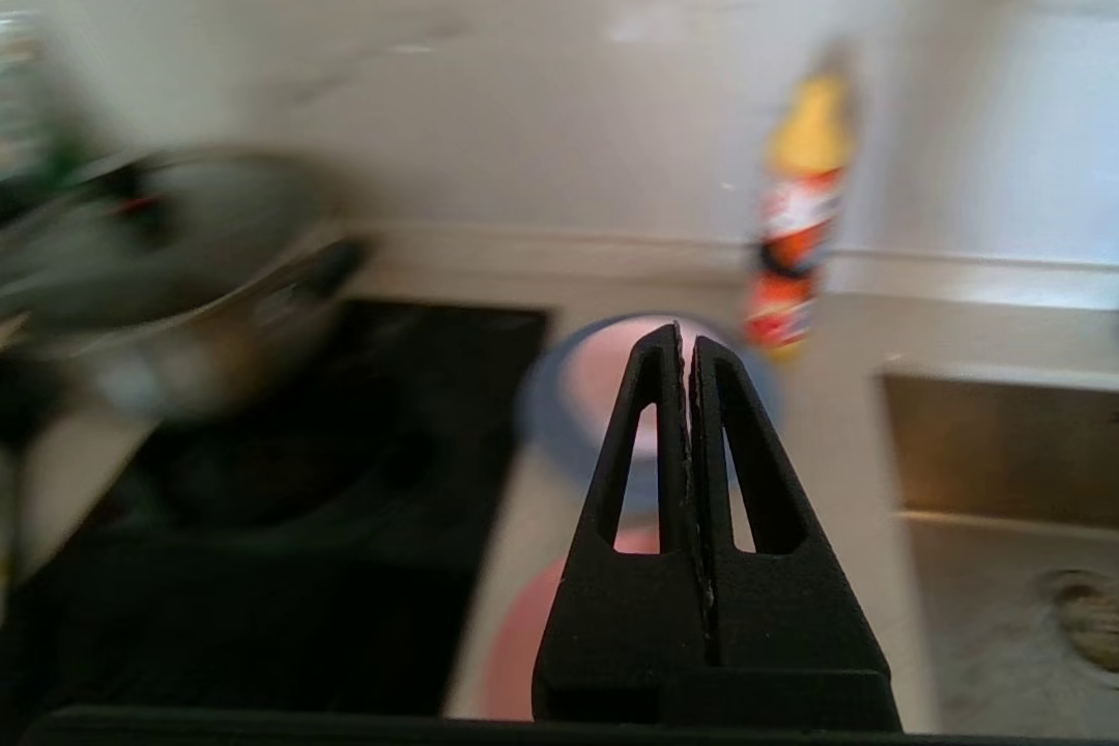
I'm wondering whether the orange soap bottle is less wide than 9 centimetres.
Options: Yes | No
Yes
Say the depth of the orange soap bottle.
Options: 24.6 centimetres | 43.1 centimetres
43.1 centimetres
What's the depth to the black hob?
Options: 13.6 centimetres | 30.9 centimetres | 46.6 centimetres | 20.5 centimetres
46.6 centimetres
